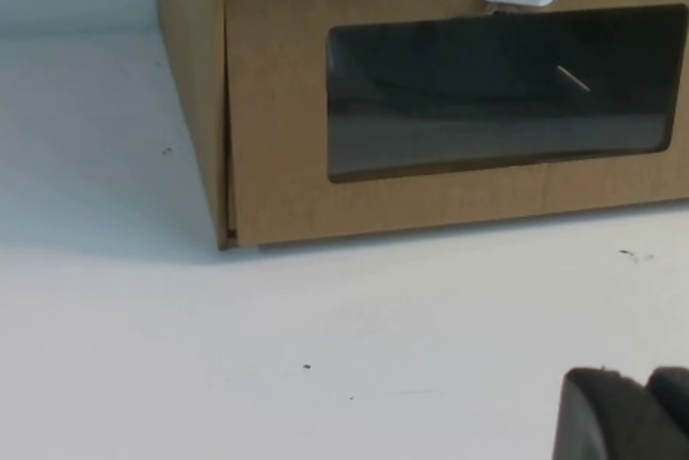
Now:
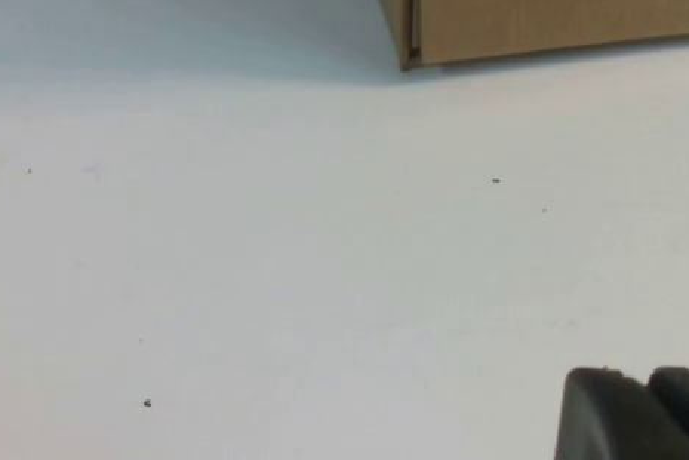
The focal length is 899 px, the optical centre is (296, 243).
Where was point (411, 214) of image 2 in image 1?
[221, 404]
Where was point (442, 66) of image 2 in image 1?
[259, 246]
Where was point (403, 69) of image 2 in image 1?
[221, 248]
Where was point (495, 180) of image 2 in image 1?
[306, 366]
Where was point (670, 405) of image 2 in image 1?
on the gripper
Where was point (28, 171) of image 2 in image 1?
out of view
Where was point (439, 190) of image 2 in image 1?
[250, 377]
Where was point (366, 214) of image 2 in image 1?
[177, 404]
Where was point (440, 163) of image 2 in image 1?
[253, 349]
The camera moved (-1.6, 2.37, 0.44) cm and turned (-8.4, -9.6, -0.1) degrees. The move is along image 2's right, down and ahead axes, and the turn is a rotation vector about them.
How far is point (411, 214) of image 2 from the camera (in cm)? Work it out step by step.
In image 1: (221, 404)
Lens distortion: small
With the camera's turn undone = (221, 404) rotated by (8.4, 9.6, 0.1) degrees = (372, 270)
Parallax in y = 270 − 214 = 56 px
Pixels from centre = 270 − 243 = 27 px
Depth = (focal length × move down − pixels from centre × move ahead) / parallax = (899 × 2.37 − 27 × 0.44) / 56 = (2130.63 − 11.88) / 56 = 2118.75 / 56 = 37.8 cm
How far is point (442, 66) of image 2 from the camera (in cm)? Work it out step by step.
In image 1: (259, 246)
Lens distortion: small
With the camera's turn undone = (259, 246) rotated by (8.4, 9.6, 0.1) degrees = (411, 113)
Parallax in y = 113 − 66 = 47 px
Pixels from centre = 113 − 243 = -130 px
Depth = (focal length × move down − pixels from centre × move ahead) / parallax = (899 × 2.37 − (-130) × 0.44) / 47 = (2130.63 − (-57.2)) / 47 = 2187.83 / 47 = 46.5 cm
